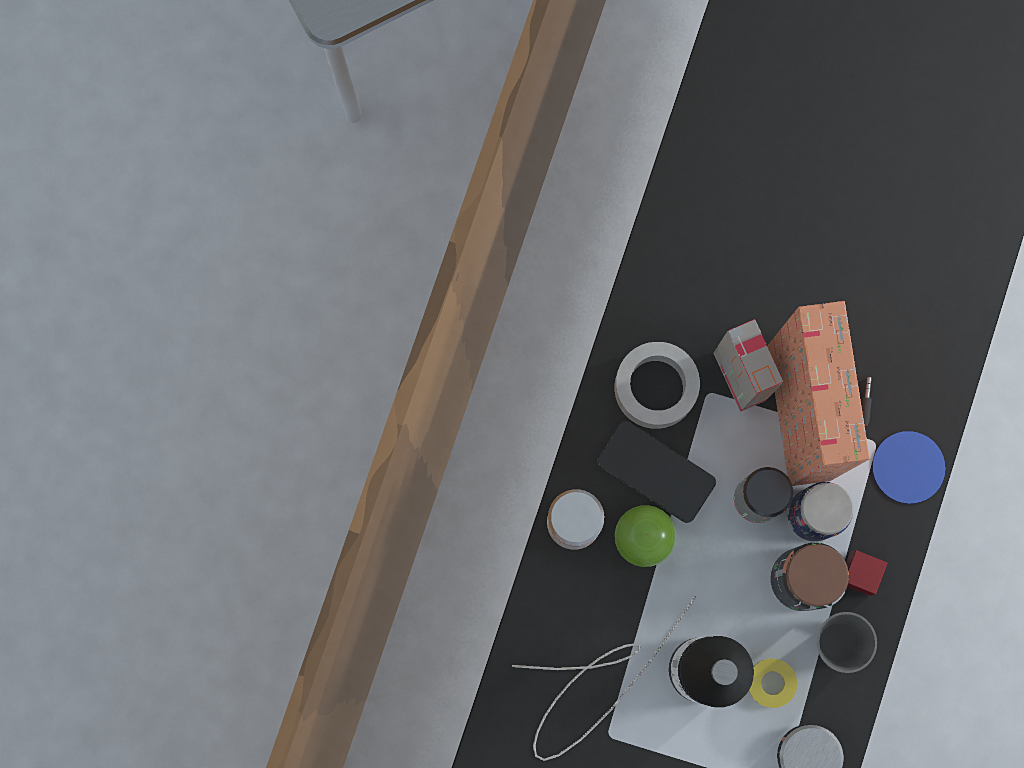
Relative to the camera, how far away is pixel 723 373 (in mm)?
2648

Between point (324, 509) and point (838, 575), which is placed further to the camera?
point (324, 509)

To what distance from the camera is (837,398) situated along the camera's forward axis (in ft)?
7.695

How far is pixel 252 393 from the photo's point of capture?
339.0 cm

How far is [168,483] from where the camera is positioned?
11.052 ft

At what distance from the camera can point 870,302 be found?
2.669 meters

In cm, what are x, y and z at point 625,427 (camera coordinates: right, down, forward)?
(15.6, 6.0, 263.8)

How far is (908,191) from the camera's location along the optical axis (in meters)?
2.691

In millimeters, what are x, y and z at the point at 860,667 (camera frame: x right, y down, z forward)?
(459, 373, 2521)

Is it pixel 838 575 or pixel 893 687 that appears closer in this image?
pixel 838 575

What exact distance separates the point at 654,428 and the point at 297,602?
0.953 meters

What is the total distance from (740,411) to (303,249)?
1079 millimetres

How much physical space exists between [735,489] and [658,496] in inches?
4.18

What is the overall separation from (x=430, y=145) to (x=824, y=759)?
1.413 m

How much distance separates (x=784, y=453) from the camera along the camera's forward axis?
103.74 inches

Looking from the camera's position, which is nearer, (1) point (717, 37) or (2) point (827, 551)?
(2) point (827, 551)

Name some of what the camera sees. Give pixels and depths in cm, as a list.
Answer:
- box (818, 395): 234.6 cm
- jar (810, 577): 247.2 cm

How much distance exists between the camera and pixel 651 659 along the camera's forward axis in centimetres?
259.9
